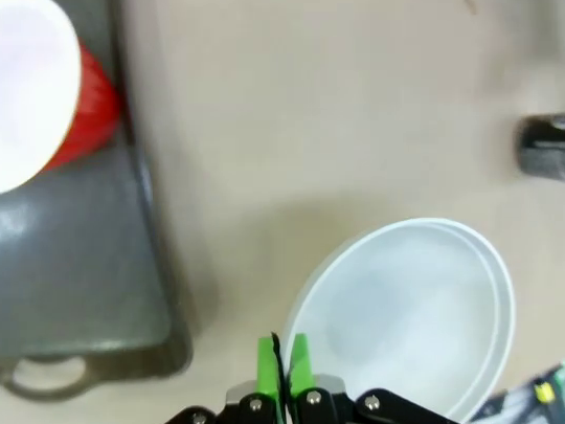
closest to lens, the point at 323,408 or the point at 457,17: the point at 323,408
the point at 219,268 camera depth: 10 inches
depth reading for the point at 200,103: 9 inches
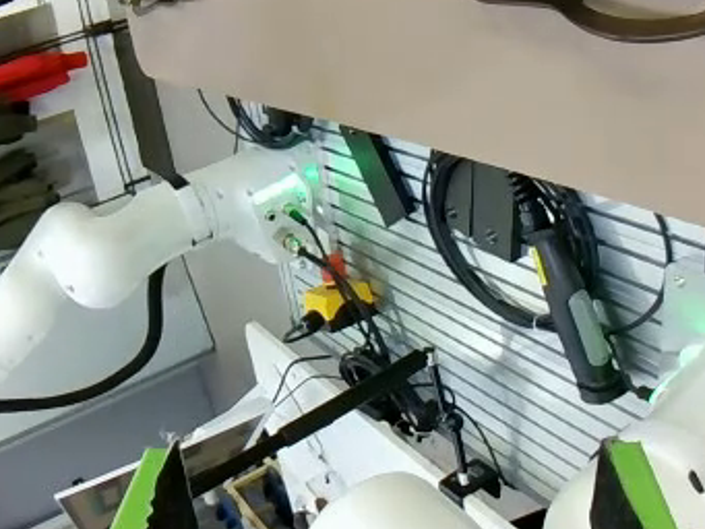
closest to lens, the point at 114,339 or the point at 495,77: the point at 495,77
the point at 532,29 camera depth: 18 inches
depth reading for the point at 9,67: 148 inches
